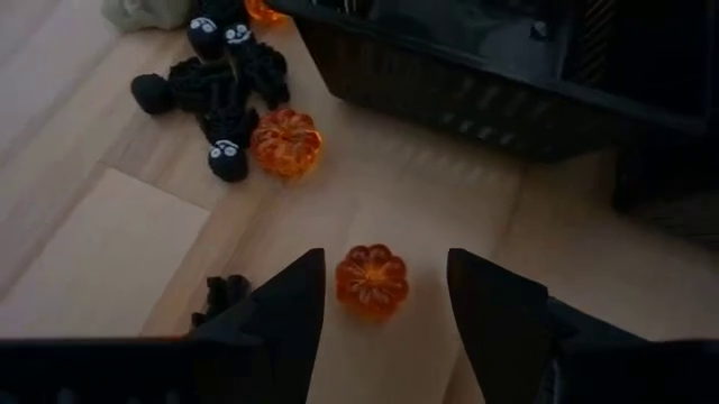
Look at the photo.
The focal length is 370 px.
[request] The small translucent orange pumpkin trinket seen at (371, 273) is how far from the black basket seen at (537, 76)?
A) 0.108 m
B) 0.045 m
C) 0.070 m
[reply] C) 0.070 m
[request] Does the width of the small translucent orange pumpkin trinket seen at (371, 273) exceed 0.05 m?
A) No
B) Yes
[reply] A) No
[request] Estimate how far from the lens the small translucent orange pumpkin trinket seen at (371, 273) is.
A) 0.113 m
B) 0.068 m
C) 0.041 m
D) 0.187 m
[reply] A) 0.113 m
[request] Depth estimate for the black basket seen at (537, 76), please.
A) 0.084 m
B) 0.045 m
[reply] A) 0.084 m
